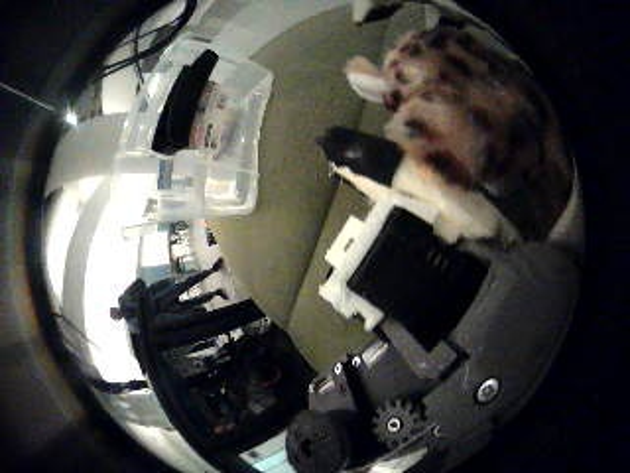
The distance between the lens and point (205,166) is 0.14 m.
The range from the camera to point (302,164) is 0.16 m.
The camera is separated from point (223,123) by 0.14 m.
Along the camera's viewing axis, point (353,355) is 0.13 m out.
